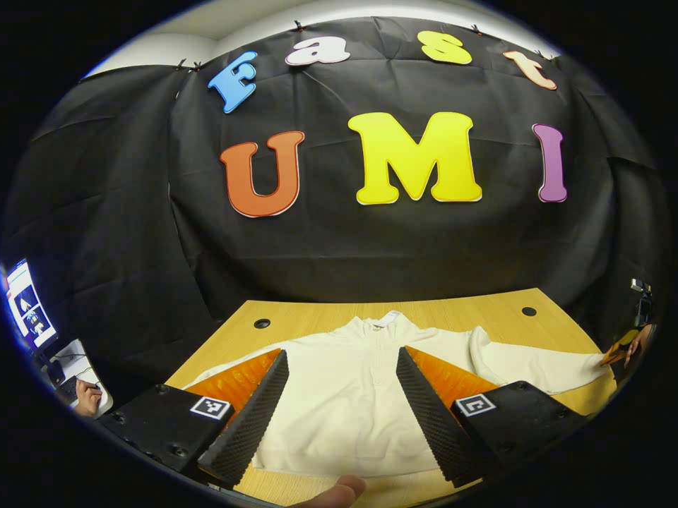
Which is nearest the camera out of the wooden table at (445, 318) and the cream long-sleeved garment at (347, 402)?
The cream long-sleeved garment.
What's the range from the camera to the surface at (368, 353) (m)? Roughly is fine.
~0.46 m.
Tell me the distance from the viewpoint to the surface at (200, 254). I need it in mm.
~760 mm.
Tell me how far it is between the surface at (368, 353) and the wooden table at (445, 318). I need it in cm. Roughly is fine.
~25 cm.
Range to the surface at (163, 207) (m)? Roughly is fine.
~0.64 m.
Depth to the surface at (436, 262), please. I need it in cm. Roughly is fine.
~59 cm.
